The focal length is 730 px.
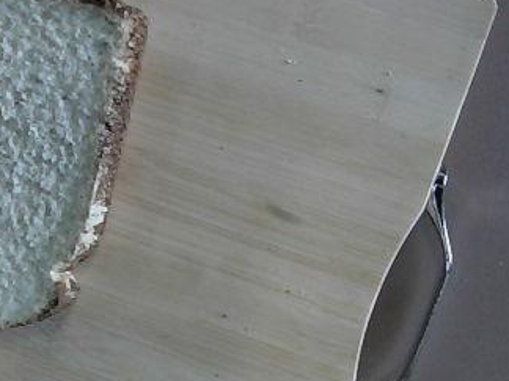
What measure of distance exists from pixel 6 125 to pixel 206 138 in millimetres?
83

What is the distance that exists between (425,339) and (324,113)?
0.102 meters

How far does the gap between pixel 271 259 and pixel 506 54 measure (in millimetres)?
122

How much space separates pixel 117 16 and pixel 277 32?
62 mm

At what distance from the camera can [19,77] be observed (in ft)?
0.968

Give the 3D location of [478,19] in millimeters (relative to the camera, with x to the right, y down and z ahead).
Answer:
(84, -64, 278)

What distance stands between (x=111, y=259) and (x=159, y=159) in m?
0.047

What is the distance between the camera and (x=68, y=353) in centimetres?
30.6

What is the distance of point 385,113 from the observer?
28.4cm

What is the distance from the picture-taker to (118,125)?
0.293 m

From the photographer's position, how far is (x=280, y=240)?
0.292 m

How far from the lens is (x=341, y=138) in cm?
28.6

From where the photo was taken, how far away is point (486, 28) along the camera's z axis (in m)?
0.279

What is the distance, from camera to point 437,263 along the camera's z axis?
0.969 ft

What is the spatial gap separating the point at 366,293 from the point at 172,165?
0.309ft

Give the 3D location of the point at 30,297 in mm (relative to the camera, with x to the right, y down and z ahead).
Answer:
(-94, 45, 303)

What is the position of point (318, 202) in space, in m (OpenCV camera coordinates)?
(0.025, 0.005, 0.289)

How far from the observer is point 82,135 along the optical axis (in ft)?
0.967
